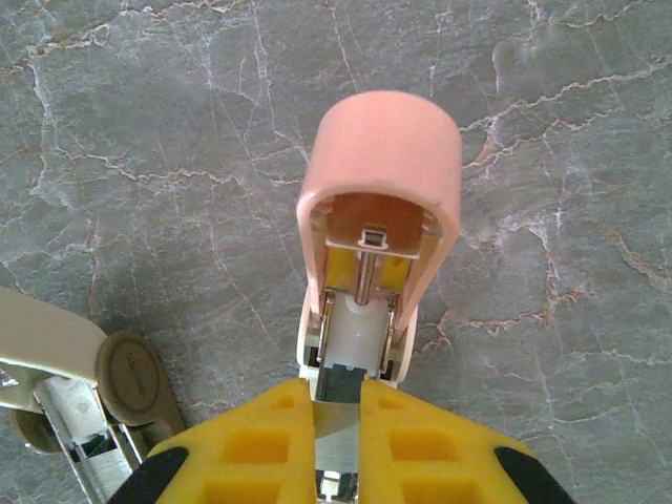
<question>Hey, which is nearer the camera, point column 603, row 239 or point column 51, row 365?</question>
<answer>point column 51, row 365</answer>
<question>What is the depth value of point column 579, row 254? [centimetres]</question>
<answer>around 11.6cm</answer>
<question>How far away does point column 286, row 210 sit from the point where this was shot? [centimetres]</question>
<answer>around 12.1cm</answer>
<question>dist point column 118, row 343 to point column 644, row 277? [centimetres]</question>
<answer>around 14.7cm</answer>
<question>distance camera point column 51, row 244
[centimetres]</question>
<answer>around 12.7cm</answer>
